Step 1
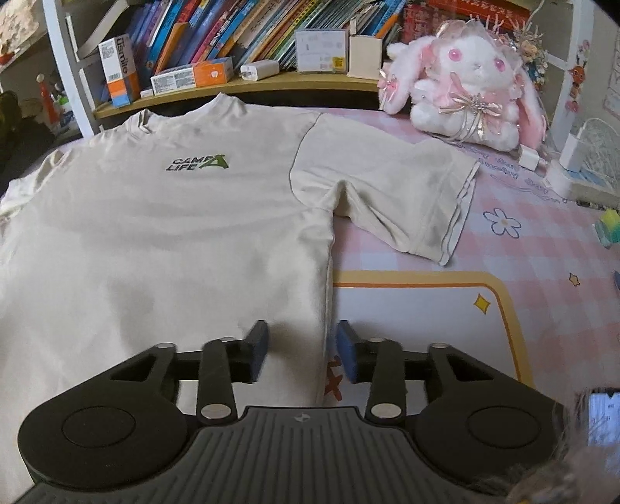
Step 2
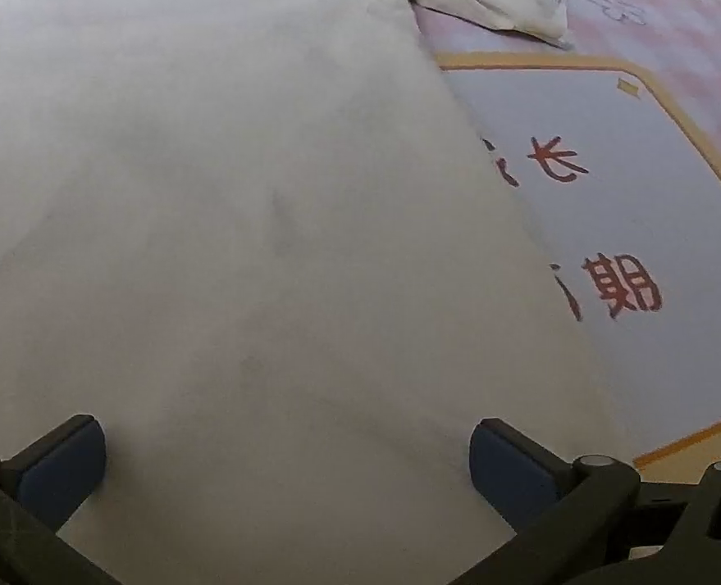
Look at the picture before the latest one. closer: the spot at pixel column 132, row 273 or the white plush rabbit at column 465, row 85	The spot at pixel column 132, row 273
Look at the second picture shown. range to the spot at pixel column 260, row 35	0.265 metres
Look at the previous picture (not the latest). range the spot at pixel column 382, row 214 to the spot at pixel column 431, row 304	0.087 metres
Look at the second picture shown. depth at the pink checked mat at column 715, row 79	0.320 metres
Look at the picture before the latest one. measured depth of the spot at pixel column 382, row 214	0.230 metres
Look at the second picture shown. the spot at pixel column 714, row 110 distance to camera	0.296 metres
